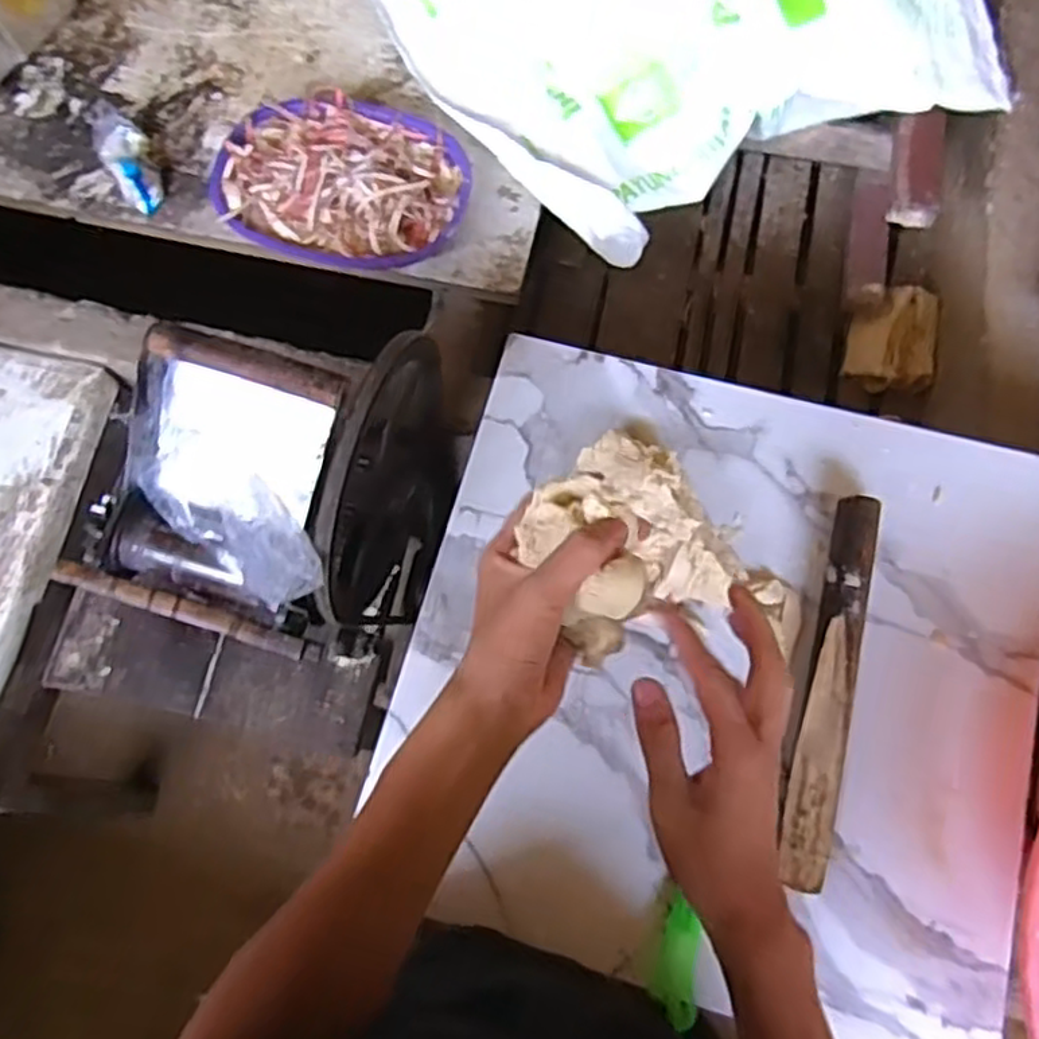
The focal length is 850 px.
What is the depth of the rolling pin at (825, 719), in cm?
66.0
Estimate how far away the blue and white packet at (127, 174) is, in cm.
108.2
